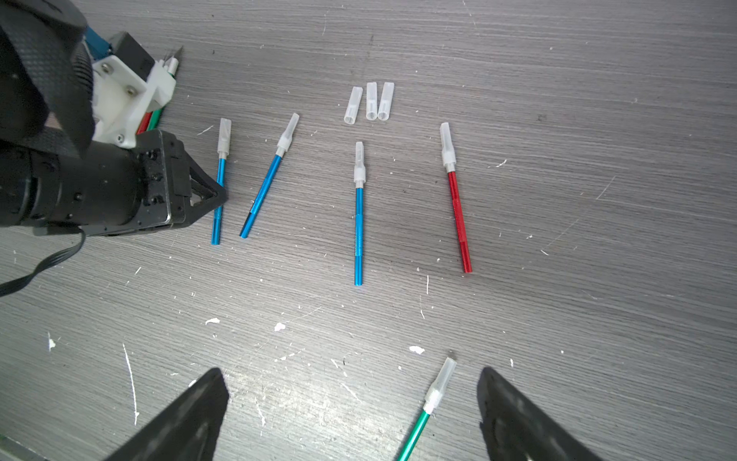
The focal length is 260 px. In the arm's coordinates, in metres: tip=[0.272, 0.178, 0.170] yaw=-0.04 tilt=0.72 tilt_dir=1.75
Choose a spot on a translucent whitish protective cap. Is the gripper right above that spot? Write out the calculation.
Translucent whitish protective cap: pixel (357, 93)
Going straight down, the gripper lands at: (387, 329)
Error right in the picture ≈ -0.029 m
Error up in the picture ≈ 0.241 m
Picture right, in the arm's axes = (cos(yaw), sin(yaw)) = (cos(-0.04), sin(-0.04)) = (0.999, -0.040)
Picture up, in the arm's axes = (-sin(yaw), cos(yaw)) = (0.040, 0.999)
Move = error right × picture right + error up × picture up = -0.029 × (0.999, -0.040) + 0.241 × (0.040, 0.999) = (-0.019, 0.242) m
New position = tip + move = (0.272, 0.178) + (-0.019, 0.242) = (0.253, 0.420) m
Length of the move = √((-0.019)² + 0.242²) = 0.243 m
Lined up (within 0.02 m)? 0.243 ≥ 0.02, so no
